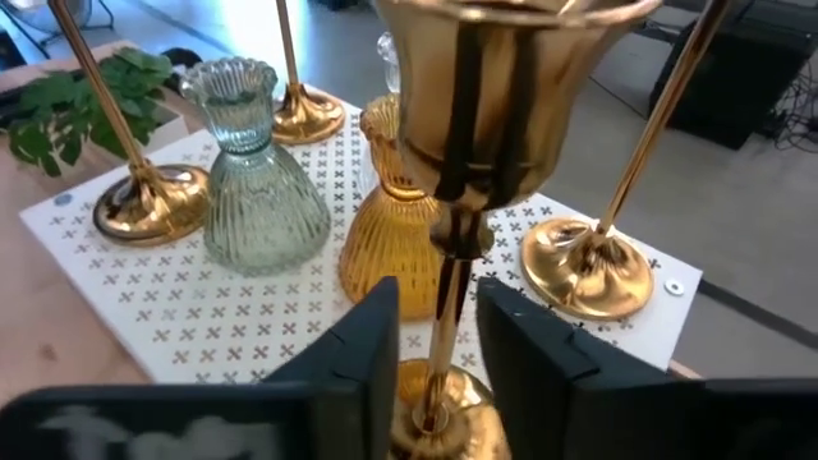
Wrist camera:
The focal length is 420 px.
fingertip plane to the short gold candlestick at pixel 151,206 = 118 millimetres
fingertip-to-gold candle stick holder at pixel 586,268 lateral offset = right 77 millimetres
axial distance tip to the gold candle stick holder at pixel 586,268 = 87 millimetres
